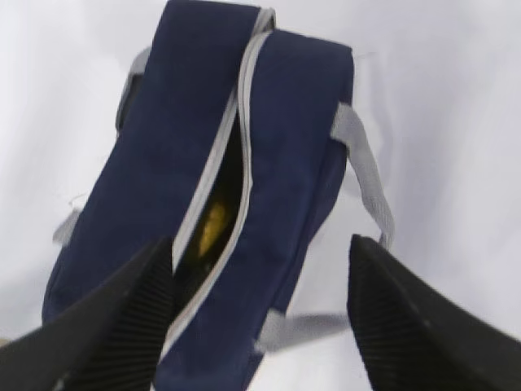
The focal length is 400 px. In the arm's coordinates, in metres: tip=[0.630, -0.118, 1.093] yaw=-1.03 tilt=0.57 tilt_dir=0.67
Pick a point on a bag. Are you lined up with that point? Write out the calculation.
Bag: pixel (285, 163)
Spot straight below the gripper: (267, 253)
Gap right in the image ≈ 0.008 m
Gap up in the image ≈ 0.043 m
Image right, in the arm's axes = (cos(yaw), sin(yaw)) = (cos(-1.03), sin(-1.03)) = (0.515, -0.857)
Image up, in the arm's axes = (-sin(yaw), cos(yaw)) = (0.857, 0.515)
Move = gap right × image right + gap up × image up = 0.008 × (0.515, -0.857) + 0.043 × (0.857, 0.515) = (0.041, 0.015) m
New position = tip + move = (0.630, -0.118) + (0.041, 0.015) = (0.671, -0.103) m
Length of the move = √(0.041² + 0.015²) = 0.044 m
Lined up (within 0.02 m)? 0.044 ≥ 0.02, so no
